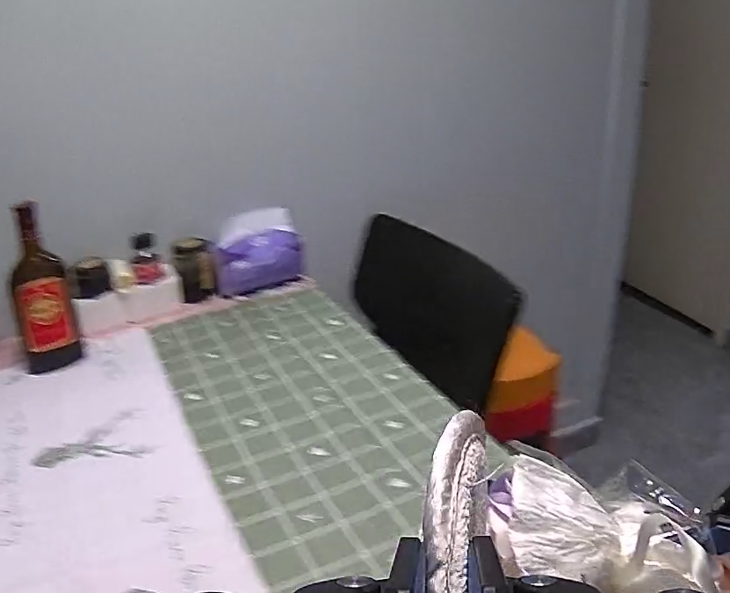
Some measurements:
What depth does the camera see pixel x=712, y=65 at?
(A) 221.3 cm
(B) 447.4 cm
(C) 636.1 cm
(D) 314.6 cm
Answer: (A) 221.3 cm
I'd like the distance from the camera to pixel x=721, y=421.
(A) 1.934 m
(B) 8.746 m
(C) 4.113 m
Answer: (A) 1.934 m
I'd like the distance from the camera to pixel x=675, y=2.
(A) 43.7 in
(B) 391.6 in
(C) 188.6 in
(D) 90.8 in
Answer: (D) 90.8 in
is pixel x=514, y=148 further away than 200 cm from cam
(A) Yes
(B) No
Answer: (B) No
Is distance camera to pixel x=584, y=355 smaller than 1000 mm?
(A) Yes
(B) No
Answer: (B) No
